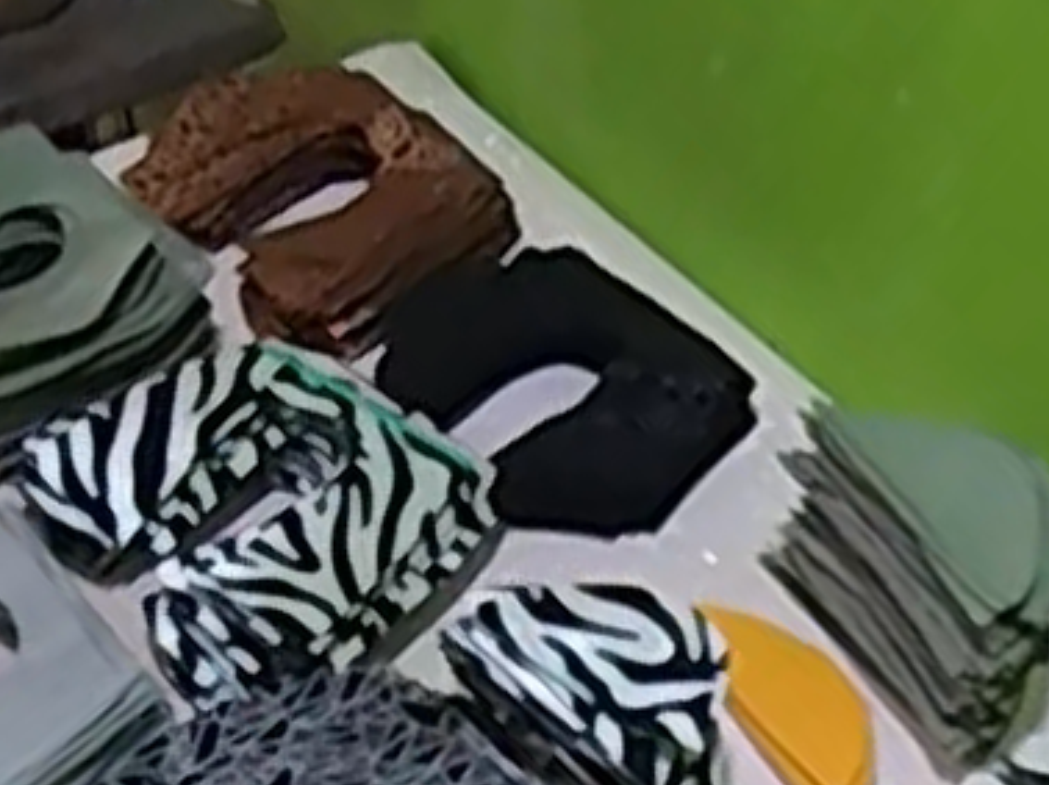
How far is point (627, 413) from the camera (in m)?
0.831
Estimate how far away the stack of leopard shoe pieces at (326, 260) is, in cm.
94.5
